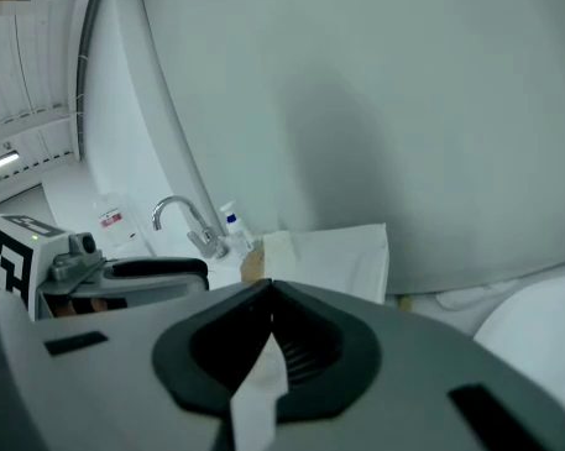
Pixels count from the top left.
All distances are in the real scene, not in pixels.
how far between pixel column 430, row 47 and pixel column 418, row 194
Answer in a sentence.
The vector from pixel column 430, row 47 to pixel column 418, row 194 has a length of 35.0 cm.
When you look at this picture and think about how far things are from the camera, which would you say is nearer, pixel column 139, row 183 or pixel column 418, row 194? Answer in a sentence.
Of pixel column 418, row 194 and pixel column 139, row 183, the one nearer the lens is pixel column 418, row 194.
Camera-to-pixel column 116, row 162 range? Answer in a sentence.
The camera sees pixel column 116, row 162 at a depth of 109.0 cm.
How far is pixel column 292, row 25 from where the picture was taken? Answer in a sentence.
From the viewpoint of this photo, pixel column 292, row 25 is 31.9 cm away.
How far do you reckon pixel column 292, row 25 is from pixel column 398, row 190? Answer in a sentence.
The distance separating pixel column 292, row 25 and pixel column 398, row 190 is roughly 52.6 cm.
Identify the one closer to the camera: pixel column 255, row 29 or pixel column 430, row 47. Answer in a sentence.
In this photo, of pixel column 255, row 29 and pixel column 430, row 47, the one closer to the camera is pixel column 430, row 47.
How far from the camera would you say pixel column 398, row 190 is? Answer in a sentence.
From the lens, pixel column 398, row 190 is about 43.1 cm away.
